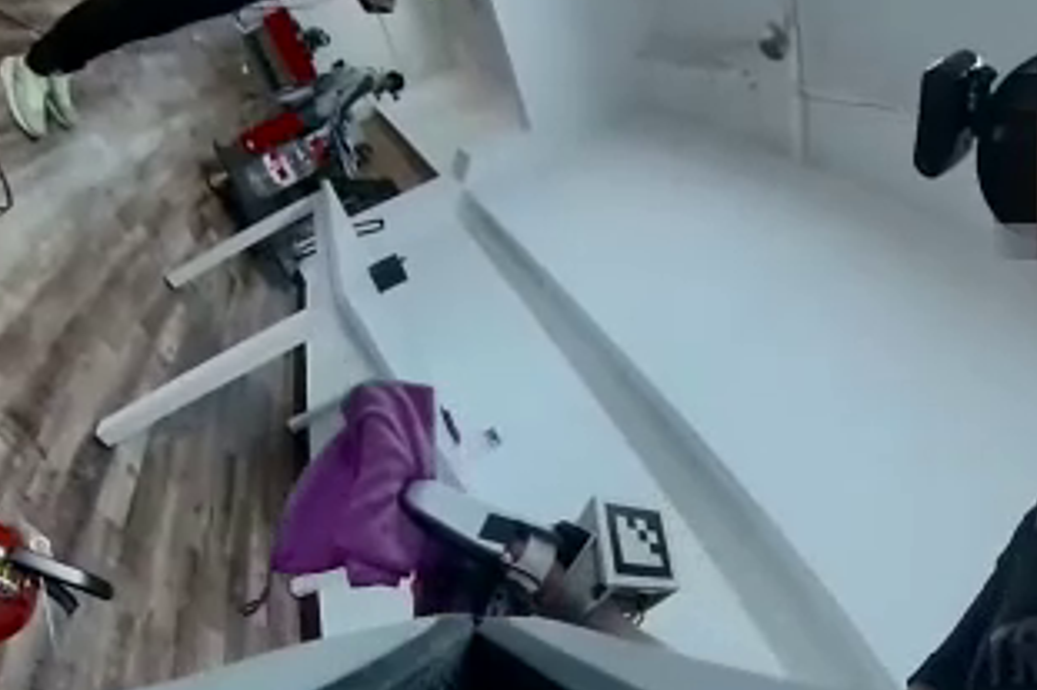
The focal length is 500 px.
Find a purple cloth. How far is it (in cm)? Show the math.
Position in the image: (341, 521)
Edge pixels: (348, 577), (365, 385)
Span in pixels = √((365 − 348)² + (577 − 385)²) = 193 px
Actual span ≈ 13.1 cm
Depth = focal length × actual span / span in pixels = 500 × 13.1 / 193 = 33.9 cm
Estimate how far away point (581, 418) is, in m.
1.879
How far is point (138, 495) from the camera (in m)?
1.158
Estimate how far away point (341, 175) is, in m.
4.441
